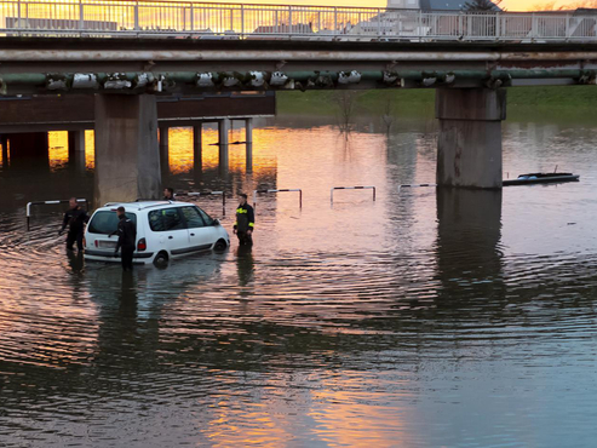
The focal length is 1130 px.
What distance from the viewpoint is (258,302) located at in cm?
1969

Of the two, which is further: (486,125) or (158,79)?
(486,125)

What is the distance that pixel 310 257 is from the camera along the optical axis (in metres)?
25.0

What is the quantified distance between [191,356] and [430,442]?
15.5 feet

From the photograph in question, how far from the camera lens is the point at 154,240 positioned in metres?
23.5

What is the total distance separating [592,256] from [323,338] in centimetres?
1078

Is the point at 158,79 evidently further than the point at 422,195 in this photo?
No

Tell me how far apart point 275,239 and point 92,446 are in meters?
16.3

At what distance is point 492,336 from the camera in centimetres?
1719

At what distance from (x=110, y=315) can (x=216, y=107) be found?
1723 inches

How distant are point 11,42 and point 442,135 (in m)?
17.5

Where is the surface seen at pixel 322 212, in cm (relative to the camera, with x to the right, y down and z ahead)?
(73, -35, 3396)

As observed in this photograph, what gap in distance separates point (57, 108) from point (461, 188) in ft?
74.0

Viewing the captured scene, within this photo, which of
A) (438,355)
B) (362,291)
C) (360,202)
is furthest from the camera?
(360,202)

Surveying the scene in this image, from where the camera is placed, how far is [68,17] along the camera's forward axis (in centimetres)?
2986

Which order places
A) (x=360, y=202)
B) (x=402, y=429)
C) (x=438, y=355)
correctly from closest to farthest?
(x=402, y=429), (x=438, y=355), (x=360, y=202)

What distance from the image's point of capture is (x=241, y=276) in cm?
2237

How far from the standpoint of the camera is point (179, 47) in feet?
101

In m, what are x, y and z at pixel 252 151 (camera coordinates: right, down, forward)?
(-2.55, -3.99, 62.33)

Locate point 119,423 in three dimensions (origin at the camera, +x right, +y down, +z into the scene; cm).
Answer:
(-202, 224, 1264)

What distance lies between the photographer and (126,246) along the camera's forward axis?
22788mm

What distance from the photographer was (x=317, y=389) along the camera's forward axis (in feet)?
46.2

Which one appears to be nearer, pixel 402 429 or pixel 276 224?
pixel 402 429
